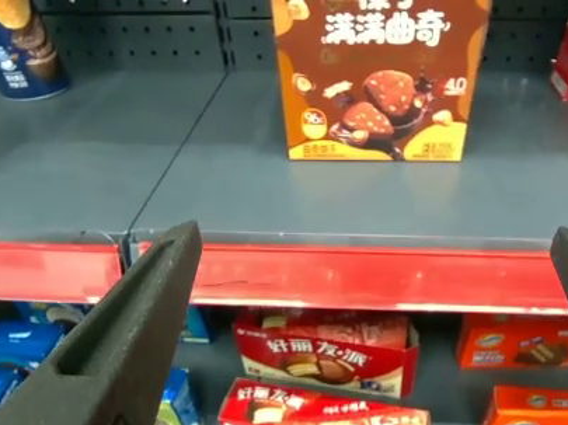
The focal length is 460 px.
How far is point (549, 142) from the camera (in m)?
0.388
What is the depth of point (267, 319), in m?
0.651
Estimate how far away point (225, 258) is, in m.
0.299
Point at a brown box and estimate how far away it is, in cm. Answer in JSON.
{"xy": [379, 56], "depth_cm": 30.9}
